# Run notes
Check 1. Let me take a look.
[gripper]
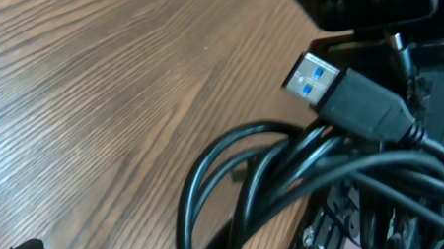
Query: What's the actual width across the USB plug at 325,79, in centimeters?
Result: approx. 2.0 cm
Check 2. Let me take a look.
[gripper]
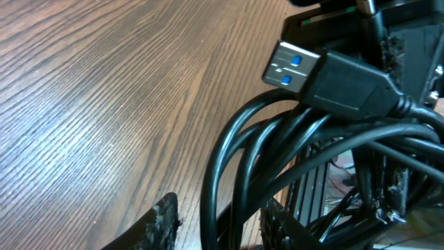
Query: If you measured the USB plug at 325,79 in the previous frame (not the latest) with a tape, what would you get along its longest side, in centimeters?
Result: approx. 5.0 cm
